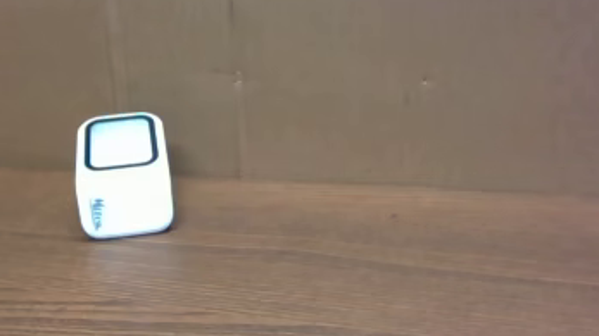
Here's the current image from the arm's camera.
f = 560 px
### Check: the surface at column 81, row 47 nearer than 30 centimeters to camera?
Nope.

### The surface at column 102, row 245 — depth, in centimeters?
About 50.6 centimeters.

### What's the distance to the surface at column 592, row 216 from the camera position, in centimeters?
About 57.4 centimeters.

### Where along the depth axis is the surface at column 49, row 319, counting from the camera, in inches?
About 15.7 inches.

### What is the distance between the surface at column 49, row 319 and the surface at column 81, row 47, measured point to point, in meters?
About 0.351 meters.

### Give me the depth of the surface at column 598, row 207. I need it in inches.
About 23.2 inches.

